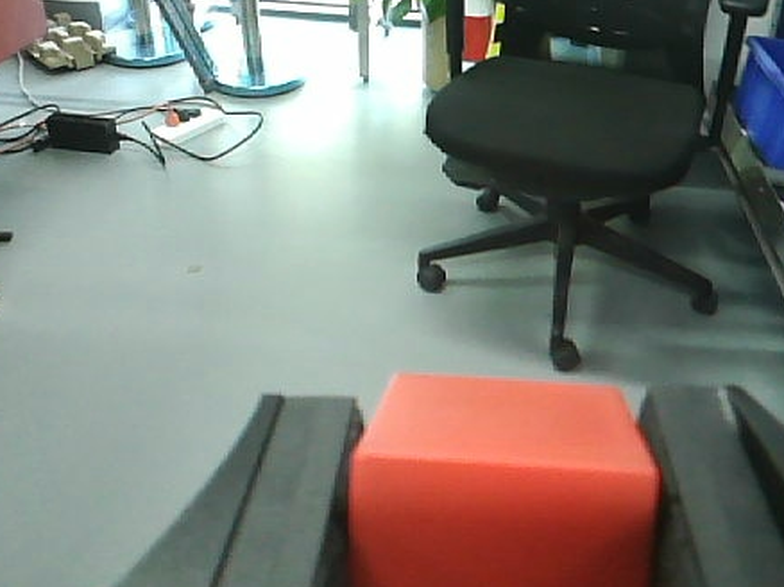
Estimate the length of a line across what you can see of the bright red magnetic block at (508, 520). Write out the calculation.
True size ≈ 3.1 cm
Endpoints: (349, 520), (654, 520)
Size in pixels = 654 - 349 = 305 px
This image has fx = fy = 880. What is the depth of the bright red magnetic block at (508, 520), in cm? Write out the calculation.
Depth = focal length * true size / size in pixels = 880 * 3.1 / 305 = 8.9 cm
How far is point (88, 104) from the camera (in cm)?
259.7
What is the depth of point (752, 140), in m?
1.78
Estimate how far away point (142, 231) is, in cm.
202.1
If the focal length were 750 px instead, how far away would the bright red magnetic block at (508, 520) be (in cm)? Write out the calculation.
Depth = focal length * true size / size in pixels = 750 * 3.1 / 305 = 7.6 cm
